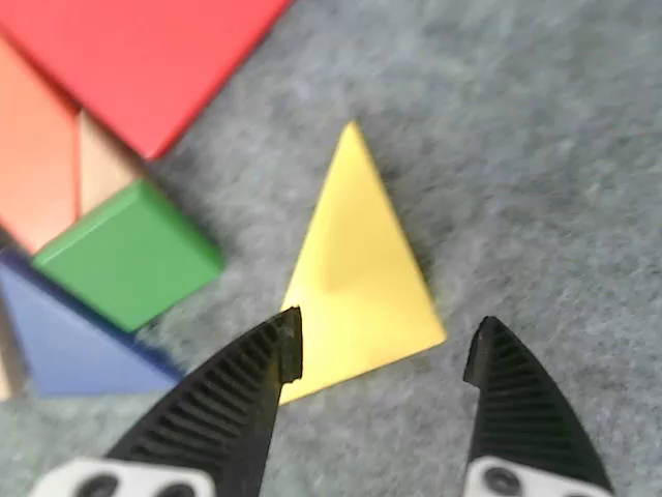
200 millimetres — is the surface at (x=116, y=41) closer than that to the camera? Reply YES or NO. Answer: YES
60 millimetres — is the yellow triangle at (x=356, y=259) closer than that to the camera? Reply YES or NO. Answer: NO
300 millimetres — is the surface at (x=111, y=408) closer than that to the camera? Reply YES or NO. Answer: YES
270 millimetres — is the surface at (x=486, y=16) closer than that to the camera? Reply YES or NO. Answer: YES
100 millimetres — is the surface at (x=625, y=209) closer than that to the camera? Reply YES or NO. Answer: NO
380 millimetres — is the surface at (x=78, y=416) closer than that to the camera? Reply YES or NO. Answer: YES
